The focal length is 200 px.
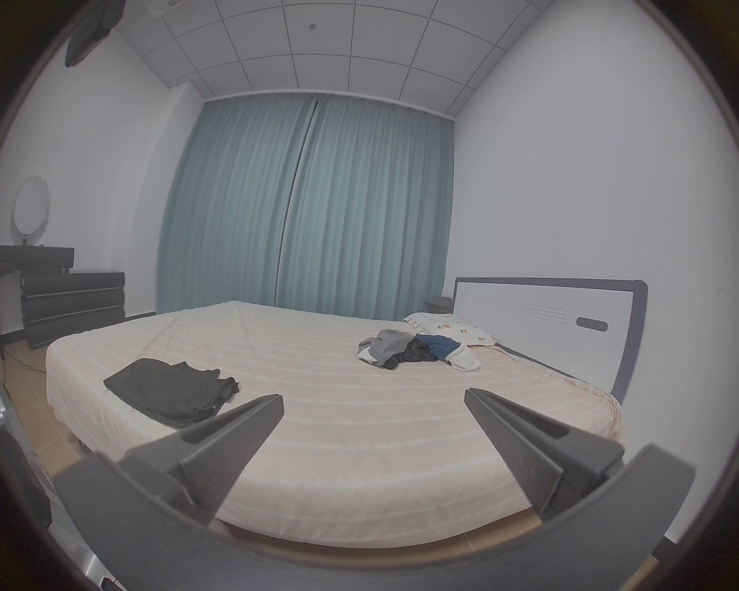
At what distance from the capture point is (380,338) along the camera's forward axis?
2.603 feet

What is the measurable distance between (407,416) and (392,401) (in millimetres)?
71

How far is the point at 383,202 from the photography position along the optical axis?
1925mm

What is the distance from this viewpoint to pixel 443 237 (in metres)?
2.048

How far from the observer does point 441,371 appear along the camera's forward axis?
2.396ft

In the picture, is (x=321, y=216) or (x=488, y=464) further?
(x=321, y=216)

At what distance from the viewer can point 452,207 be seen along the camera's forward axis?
6.646ft

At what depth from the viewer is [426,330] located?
1.295 meters

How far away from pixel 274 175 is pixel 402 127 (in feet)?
5.075

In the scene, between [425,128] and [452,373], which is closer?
[452,373]

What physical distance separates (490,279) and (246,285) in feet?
7.128

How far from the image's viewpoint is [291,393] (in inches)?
18.32

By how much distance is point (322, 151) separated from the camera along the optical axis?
1.800m

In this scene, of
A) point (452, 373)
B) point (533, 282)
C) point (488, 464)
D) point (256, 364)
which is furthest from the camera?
point (533, 282)

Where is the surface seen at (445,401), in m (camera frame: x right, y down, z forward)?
(0.220, 0.303, 0.511)

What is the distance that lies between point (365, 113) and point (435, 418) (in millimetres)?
2792

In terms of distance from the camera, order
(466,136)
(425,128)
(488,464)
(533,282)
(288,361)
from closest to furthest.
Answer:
(488,464), (288,361), (533,282), (466,136), (425,128)

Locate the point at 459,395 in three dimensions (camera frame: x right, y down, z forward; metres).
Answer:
(0.280, 0.308, 0.547)

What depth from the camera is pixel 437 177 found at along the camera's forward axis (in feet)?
6.484

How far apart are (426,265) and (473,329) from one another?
102.3 centimetres

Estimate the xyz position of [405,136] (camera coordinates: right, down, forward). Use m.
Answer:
(0.417, -1.824, 1.889)

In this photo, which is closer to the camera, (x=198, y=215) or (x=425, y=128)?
(x=198, y=215)

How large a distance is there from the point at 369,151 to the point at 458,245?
137.3 cm
